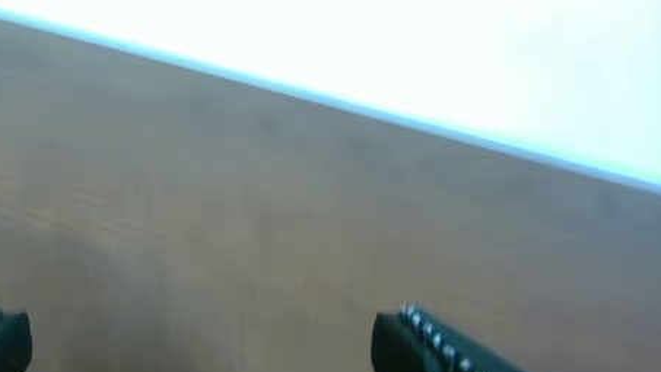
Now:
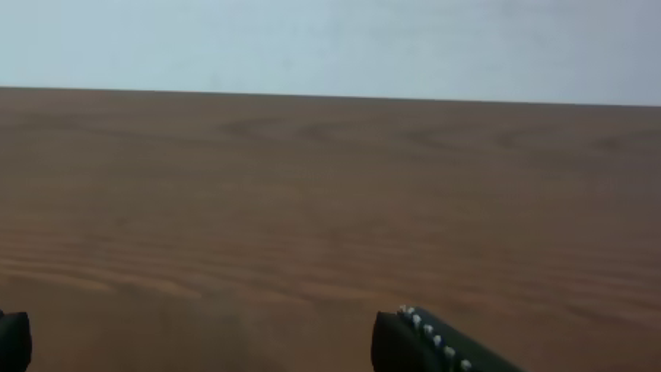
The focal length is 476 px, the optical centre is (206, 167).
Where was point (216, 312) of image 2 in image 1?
[146, 279]
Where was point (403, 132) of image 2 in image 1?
[345, 142]
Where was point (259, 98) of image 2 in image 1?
[222, 80]
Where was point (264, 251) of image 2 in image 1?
[200, 230]
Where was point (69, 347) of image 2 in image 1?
[4, 289]
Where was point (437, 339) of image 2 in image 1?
on the gripper
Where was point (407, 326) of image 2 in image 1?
on the gripper
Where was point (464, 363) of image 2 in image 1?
on the gripper
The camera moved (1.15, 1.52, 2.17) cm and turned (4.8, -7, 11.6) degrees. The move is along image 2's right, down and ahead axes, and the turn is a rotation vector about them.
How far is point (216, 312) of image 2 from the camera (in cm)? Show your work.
Match in image 1: (146, 279)
Lens distortion: small
Without the rotation = (146, 279) rotated by (-4.8, 7, -11.6) degrees = (232, 325)
Shift in x = 232 − 216 = 16 px
Pixels from centre = 232 − 206 = 26 px
Depth = (focal length × move right − pixels from centre × move ahead) / shift = (476 × 1.15 − 26 × 2.17) / 16 = (547.4 − 56.42) / 16 = 490.98 / 16 = 30.7 cm
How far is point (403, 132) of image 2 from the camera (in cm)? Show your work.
Match in image 1: (345, 142)
Lens distortion: small
Without the rotation = (345, 142) rotated by (-4.8, 7, -11.6) degrees = (406, 147)
Shift in y = 147 − 132 = 15 px
Pixels from centre = 147 − 167 = -20 px
Depth = (focal length × move down − pixels from centre × move ahead) / shift = (476 × 1.52 − (-20) × 2.17) / 15 = (723.52 − (-43.4)) / 15 = 766.92 / 15 = 51.1 cm
